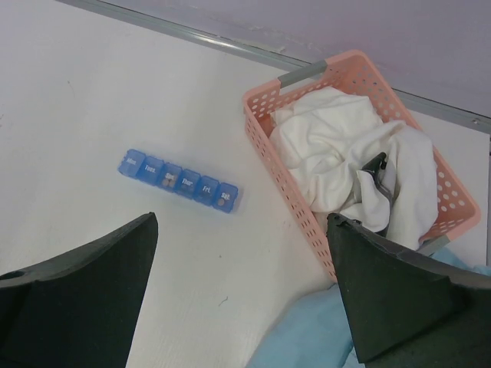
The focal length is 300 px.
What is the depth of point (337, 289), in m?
0.39
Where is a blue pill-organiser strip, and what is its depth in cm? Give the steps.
Location: (169, 176)
Edges: (123, 159), (234, 200)
Size in the image = sqrt((234 - 123)^2 + (200 - 159)^2) = 118 px
Actual size: about 16.8 cm
Depth = focal length * actual size / size in the image = 300 * 16.8 / 118 = 42.7 cm
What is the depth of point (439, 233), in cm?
37.7
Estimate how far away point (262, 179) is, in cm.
45.8
